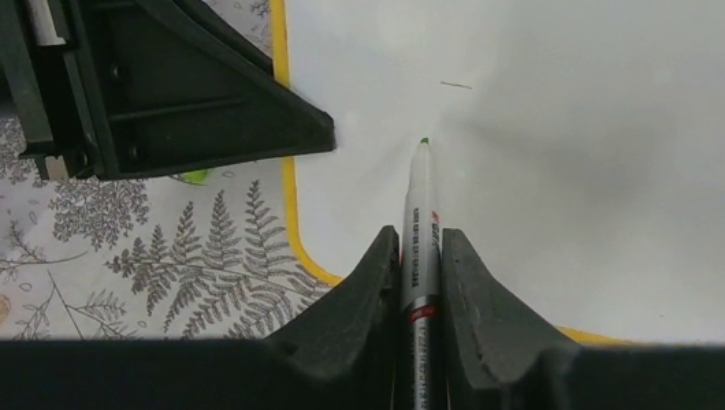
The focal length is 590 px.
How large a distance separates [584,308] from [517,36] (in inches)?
4.66

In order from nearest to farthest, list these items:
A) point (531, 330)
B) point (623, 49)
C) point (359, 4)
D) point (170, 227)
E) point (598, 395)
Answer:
point (598, 395)
point (531, 330)
point (623, 49)
point (359, 4)
point (170, 227)

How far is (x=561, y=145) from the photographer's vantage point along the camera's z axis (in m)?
0.204

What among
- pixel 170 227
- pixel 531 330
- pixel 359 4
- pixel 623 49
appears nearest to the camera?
pixel 531 330

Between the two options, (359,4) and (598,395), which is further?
(359,4)

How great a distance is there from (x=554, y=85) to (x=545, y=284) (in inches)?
3.46

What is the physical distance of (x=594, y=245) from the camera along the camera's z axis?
22.2 cm

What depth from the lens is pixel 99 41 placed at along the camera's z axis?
0.211 meters

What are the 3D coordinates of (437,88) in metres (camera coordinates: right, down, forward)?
(0.027, -0.042, 0.210)

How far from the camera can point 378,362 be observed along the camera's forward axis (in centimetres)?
8.0

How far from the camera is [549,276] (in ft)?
0.779

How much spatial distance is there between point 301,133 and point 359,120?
2.3cm

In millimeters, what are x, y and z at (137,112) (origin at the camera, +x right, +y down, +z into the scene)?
(-80, -33, 220)

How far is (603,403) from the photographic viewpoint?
3.2 centimetres

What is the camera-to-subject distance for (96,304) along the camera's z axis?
0.323 metres

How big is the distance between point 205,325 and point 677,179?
228 millimetres

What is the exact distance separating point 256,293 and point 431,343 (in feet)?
0.699

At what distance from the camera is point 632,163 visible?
198 mm

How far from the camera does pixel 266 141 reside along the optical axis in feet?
0.764

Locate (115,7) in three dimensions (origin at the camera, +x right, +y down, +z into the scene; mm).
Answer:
(-85, -68, 210)

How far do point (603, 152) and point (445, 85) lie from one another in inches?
2.41

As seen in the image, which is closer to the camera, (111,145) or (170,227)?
(111,145)
